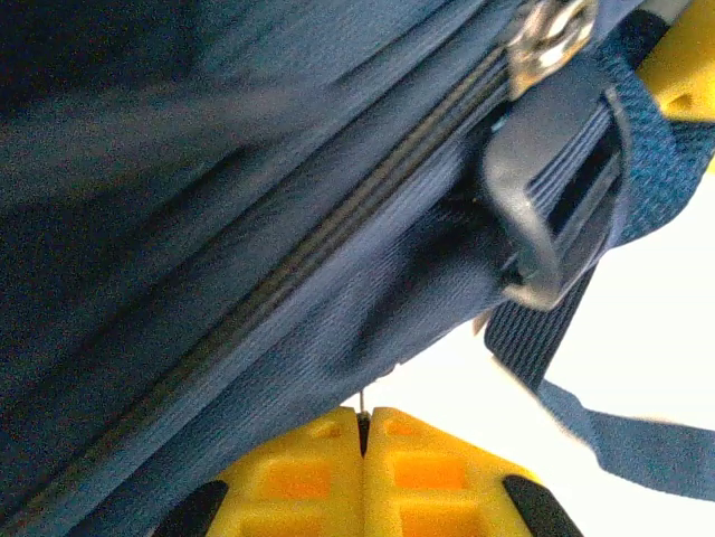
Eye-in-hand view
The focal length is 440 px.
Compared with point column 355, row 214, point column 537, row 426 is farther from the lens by 8.2 cm.
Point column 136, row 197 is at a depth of 6.6 cm.
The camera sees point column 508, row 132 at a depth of 7.5 cm.
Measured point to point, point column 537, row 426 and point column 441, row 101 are 12.5 cm apart.
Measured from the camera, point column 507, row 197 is 7.5 cm away.
